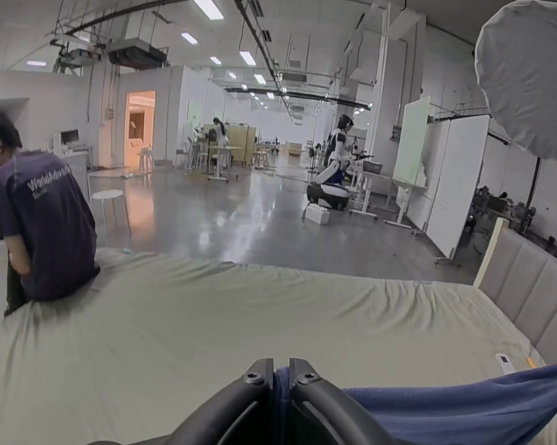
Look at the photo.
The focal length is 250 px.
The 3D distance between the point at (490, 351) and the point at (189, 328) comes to 1.02 m.
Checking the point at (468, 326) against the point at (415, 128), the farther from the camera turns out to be the point at (415, 128).
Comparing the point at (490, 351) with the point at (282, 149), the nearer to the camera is the point at (490, 351).
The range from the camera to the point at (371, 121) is 5.60 m.
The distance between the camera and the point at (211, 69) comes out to 6.75 m.
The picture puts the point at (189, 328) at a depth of 0.63 m.
